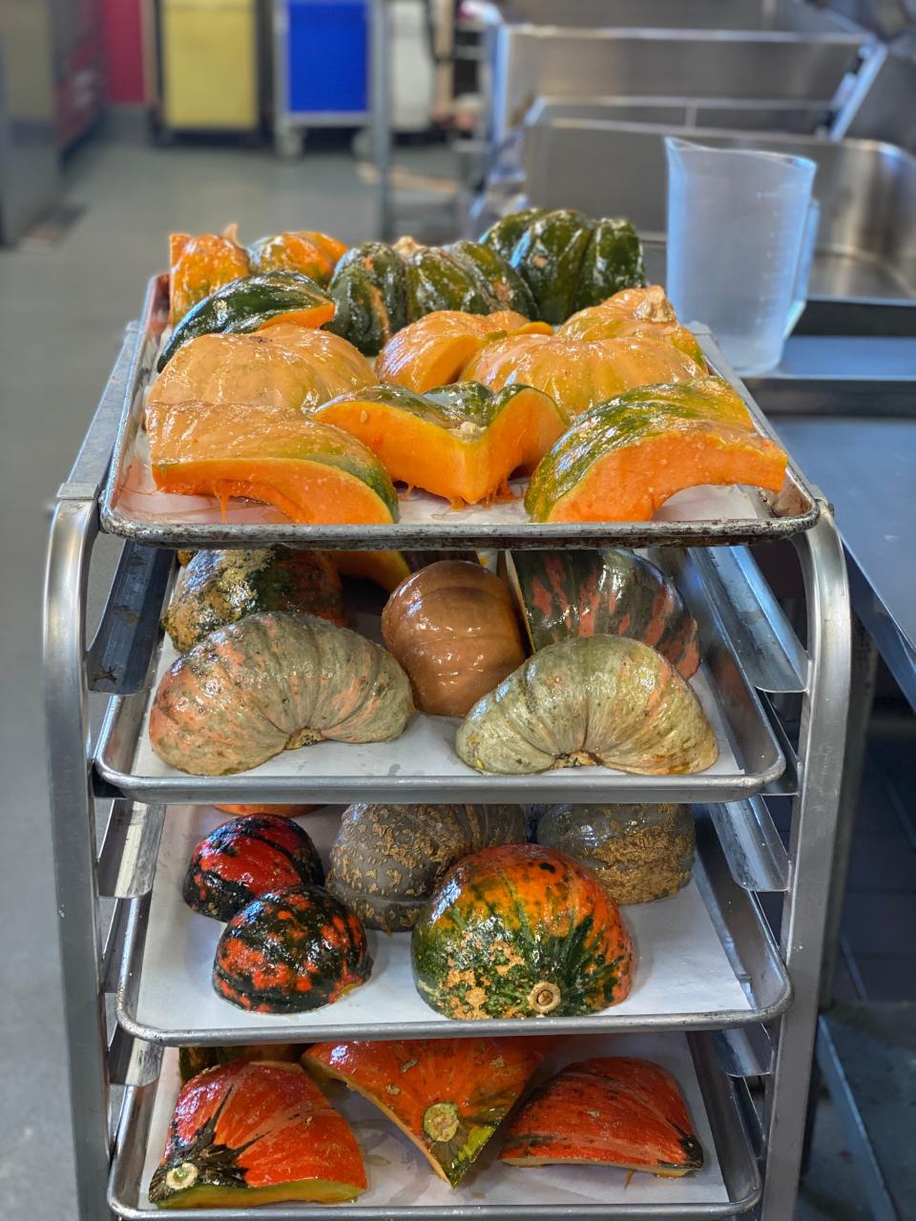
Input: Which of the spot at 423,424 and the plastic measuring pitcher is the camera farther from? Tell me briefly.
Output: The plastic measuring pitcher is further.
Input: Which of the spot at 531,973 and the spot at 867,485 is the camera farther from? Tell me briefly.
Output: The spot at 867,485 is further.
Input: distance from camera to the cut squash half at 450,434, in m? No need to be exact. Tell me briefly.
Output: I'd say 1.3 m.
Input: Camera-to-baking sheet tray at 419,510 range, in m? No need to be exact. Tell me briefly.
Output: Depth: 1.4 m.
